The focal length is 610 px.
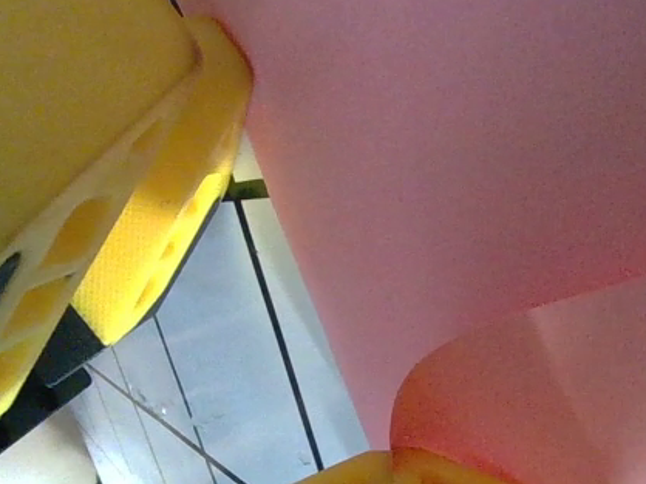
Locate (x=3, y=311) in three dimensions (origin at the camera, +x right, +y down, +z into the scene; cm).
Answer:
(-3.6, 0.8, 7.3)

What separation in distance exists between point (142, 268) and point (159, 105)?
4.7 centimetres

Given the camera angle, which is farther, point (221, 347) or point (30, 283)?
point (221, 347)

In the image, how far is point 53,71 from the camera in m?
0.07

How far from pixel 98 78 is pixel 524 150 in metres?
0.05

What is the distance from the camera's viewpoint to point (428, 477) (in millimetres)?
79

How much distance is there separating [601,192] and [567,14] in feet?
0.06

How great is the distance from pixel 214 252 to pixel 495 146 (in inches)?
3.92

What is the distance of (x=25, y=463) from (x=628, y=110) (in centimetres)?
71.8

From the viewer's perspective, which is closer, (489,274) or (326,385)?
(489,274)

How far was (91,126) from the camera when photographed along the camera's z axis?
2.87 inches

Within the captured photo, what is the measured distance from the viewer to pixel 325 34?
0.300 feet

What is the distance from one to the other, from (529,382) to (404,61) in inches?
1.78

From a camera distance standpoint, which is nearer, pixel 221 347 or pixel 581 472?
pixel 581 472

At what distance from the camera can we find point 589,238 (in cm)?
6.5

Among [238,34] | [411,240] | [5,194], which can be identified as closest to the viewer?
[5,194]

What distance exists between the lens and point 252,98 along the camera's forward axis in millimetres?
116

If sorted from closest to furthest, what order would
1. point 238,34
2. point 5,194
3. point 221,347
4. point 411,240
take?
1. point 5,194
2. point 411,240
3. point 238,34
4. point 221,347

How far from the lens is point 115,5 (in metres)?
0.08

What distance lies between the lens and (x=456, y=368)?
0.09 meters

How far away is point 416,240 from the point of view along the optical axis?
3.53 inches

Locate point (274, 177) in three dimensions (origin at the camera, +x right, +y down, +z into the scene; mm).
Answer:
(-9, -12, 119)

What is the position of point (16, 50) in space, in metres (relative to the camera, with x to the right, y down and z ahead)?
(-0.034, -0.021, 0.071)
